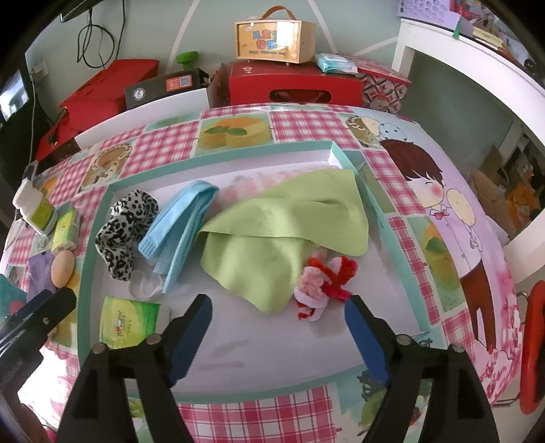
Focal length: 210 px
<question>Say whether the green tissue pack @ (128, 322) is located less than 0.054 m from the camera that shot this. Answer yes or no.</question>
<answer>no</answer>
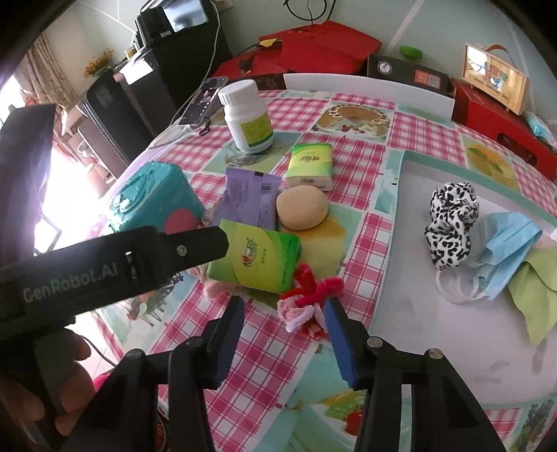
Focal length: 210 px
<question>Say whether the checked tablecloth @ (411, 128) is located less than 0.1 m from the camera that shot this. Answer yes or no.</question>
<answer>no</answer>
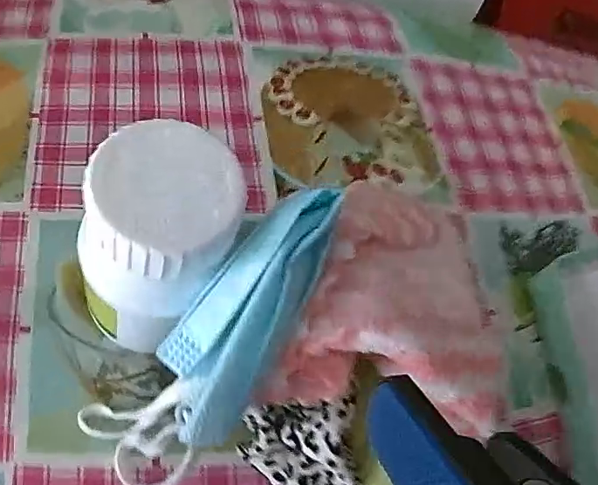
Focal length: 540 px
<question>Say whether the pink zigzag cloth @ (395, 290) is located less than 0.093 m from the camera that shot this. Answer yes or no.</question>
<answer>no</answer>
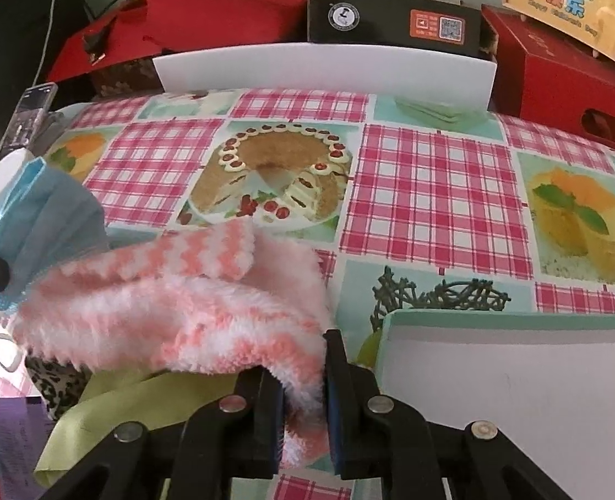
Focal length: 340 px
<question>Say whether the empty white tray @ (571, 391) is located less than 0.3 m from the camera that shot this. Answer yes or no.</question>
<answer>yes</answer>
